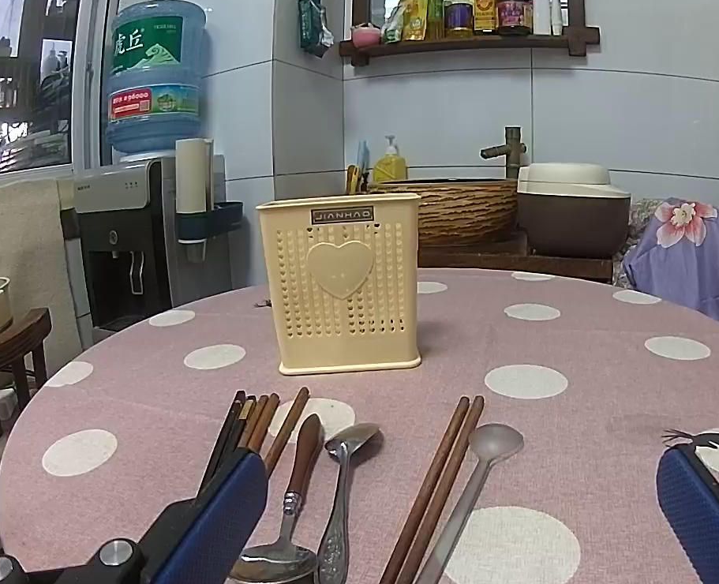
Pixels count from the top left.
Input: Which is nearest the camera out of the tabletop at (619, 371) and the translucent spoon at (469, 497)?
Output: The translucent spoon.
Input: Range to the point at (494, 372)?
Output: ~41.8 cm.
Input: does the point at (337, 223) sit closer to the lens than the point at (647, 184) does
Output: Yes.
Input: How much distance lies between the point at (647, 184) and the tabletop at (619, 371), point to point?
Output: ~106.2 cm.
Input: From the camera, how far is the point at (472, 264)?
Output: ~97.8 cm.
Input: Guess how far the point at (494, 324) is from the lens.
Output: ~54.2 cm.
